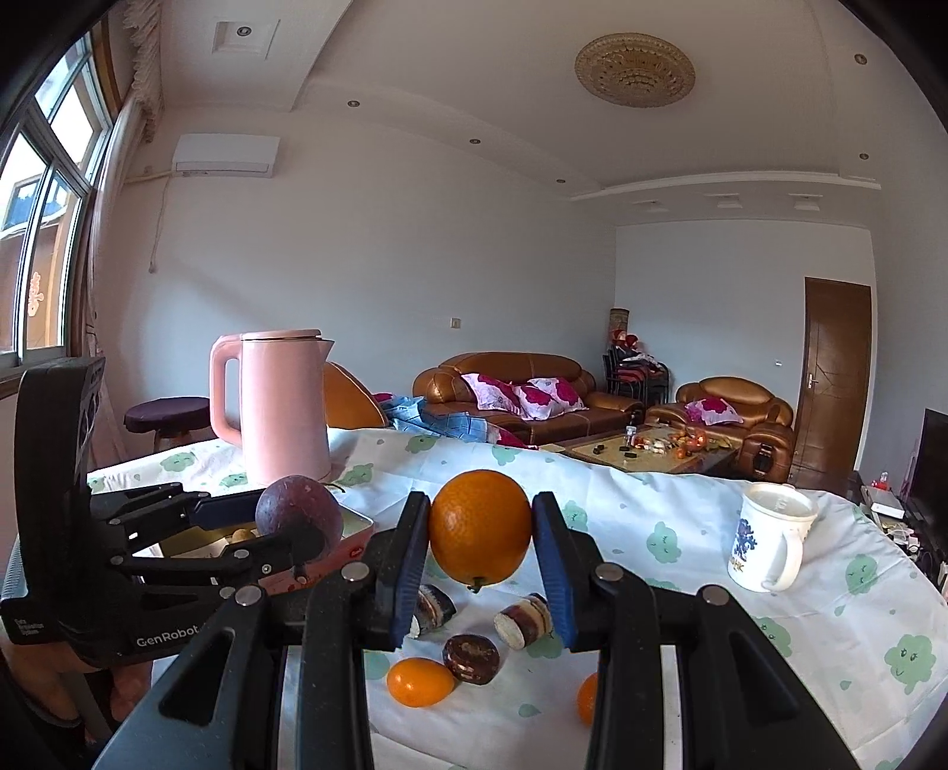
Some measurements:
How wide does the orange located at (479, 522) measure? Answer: Roughly 1.4 inches
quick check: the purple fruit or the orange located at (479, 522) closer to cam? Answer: The orange
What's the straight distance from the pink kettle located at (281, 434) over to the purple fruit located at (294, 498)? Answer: Roughly 12.9 inches
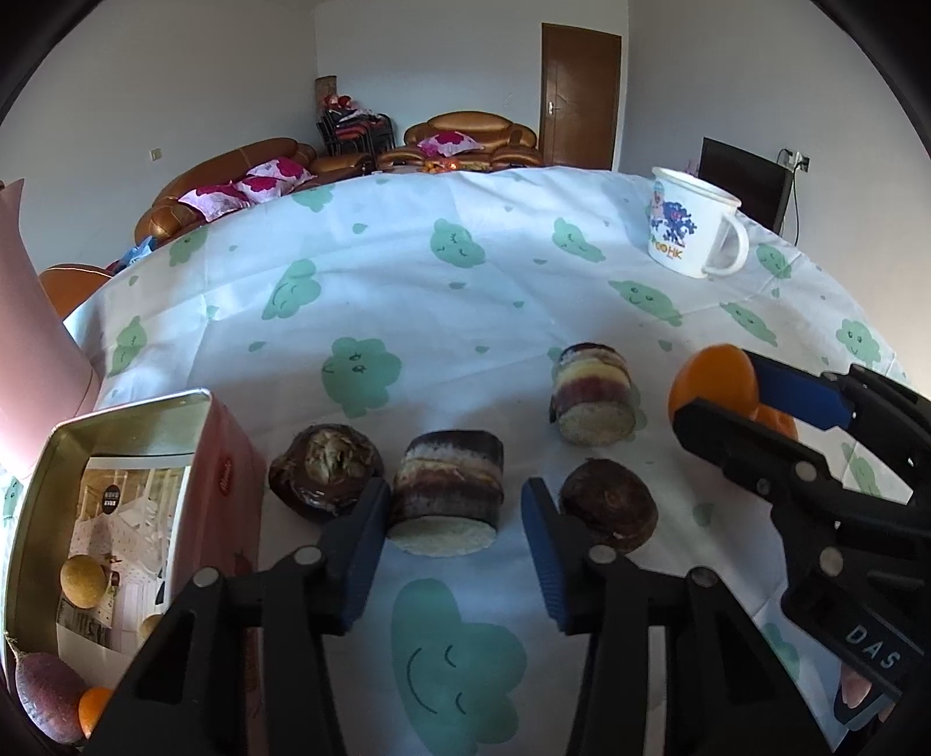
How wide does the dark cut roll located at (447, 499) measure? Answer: Roughly 1.4 inches
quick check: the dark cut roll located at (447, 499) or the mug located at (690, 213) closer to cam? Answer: The dark cut roll
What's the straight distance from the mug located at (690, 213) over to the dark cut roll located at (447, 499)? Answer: Roughly 13.0 inches
